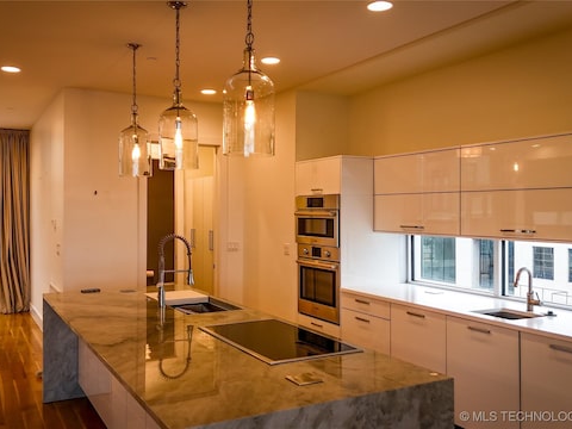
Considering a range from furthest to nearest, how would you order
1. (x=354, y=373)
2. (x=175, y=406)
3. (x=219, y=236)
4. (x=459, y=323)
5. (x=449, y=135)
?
(x=219, y=236), (x=449, y=135), (x=459, y=323), (x=354, y=373), (x=175, y=406)

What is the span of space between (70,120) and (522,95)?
4.04 m

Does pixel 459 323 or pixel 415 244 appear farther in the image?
pixel 415 244

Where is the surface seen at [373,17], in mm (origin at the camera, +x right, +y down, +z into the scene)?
(543, -1227, 3402)

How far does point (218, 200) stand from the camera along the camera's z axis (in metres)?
6.00

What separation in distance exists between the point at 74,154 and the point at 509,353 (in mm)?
4221

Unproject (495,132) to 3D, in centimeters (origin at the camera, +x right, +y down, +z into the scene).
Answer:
(157, -61, 416)

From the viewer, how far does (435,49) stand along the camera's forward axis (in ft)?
13.2

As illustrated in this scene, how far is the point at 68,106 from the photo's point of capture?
17.3 feet

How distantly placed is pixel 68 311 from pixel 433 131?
323 cm

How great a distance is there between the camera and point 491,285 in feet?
14.2

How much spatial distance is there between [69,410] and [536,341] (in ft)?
10.8

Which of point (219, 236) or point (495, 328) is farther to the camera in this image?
point (219, 236)

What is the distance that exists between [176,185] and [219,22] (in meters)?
4.23

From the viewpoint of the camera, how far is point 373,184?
4779 millimetres

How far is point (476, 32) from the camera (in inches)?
145

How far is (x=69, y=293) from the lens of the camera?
4026mm

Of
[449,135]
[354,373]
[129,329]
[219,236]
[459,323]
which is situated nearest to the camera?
[354,373]

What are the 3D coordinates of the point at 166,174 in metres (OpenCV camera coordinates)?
(-1.80, -0.60, 8.09)

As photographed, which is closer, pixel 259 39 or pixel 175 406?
pixel 175 406

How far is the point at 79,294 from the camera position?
3987 millimetres

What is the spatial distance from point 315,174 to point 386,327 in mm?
1518

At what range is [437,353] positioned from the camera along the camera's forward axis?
3.76 metres
